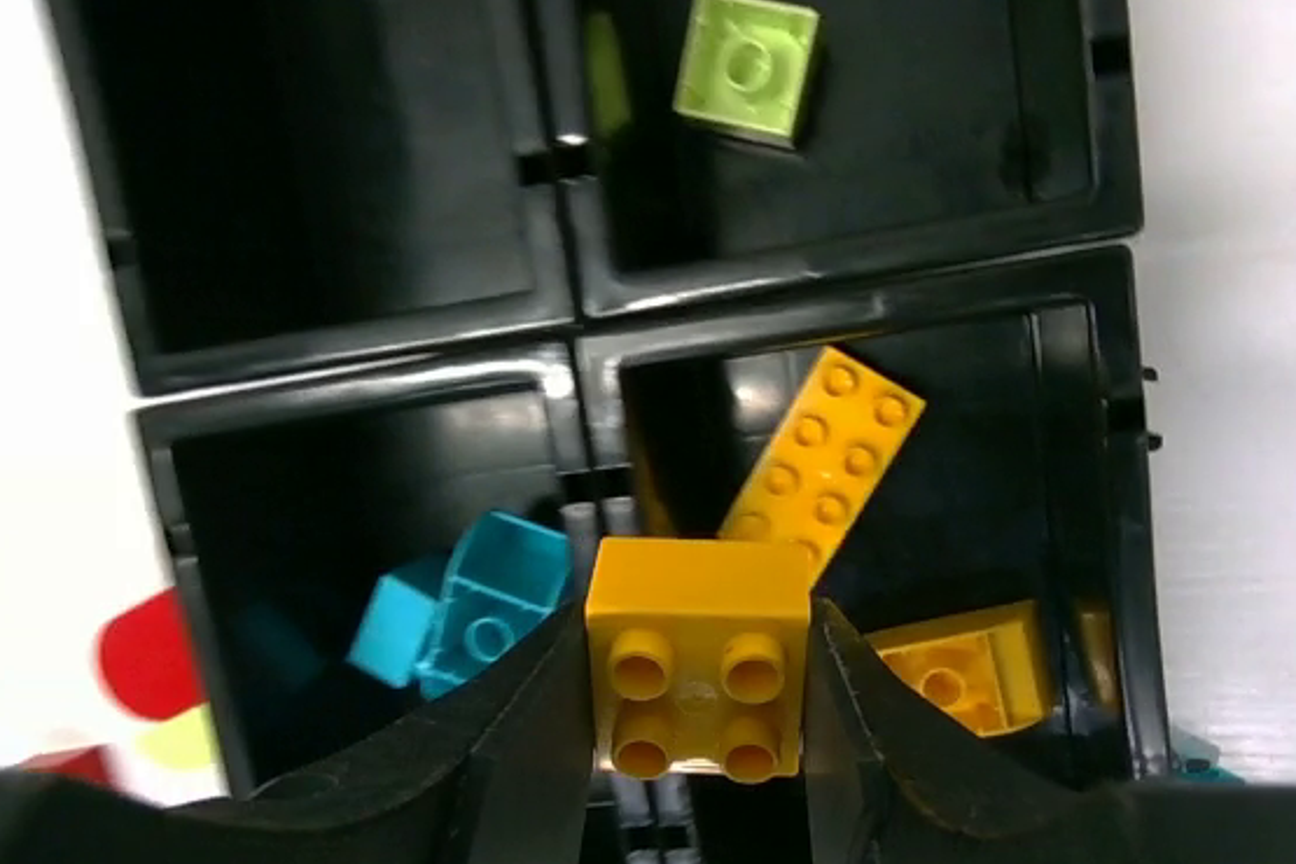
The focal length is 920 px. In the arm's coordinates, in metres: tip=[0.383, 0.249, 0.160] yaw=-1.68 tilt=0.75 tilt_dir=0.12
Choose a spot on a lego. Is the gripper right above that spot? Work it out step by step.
Lego: at (697, 622)
Spot straight below the gripper: (699, 622)
Error right in the image ≈ 0.005 m
Error up in the image ≈ 0.005 m
Image right, in the arm's axes = (cos(yaw), sin(yaw)) = (cos(-1.68), sin(-1.68)) = (-0.109, -0.994)
Image up, in the arm's axes = (-sin(yaw), cos(yaw)) = (0.994, -0.109)
Move = error right × image right + error up × image up = 0.005 × (-0.109, -0.994) + 0.005 × (0.994, -0.109) = (0.004, -0.006) m
Target = tip + move = (0.383, 0.249) + (0.004, -0.006) = (0.387, 0.243) m
Distance to move = √(0.004² + (-0.006)²) = 0.007 m
Lined up (within 0.02 m)? 0.007 < 0.02, so yes
